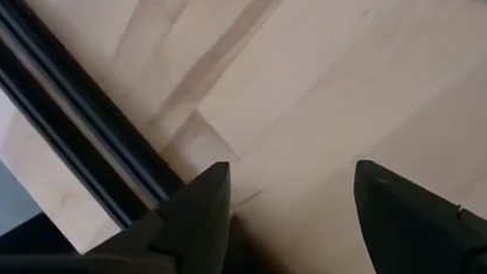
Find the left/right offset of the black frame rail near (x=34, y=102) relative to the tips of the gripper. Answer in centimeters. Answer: Left 20.5cm.
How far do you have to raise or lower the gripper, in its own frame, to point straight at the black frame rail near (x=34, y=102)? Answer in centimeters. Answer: Down 4.5cm.
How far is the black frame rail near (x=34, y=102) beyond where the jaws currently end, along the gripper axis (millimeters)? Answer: Roughly 214mm.
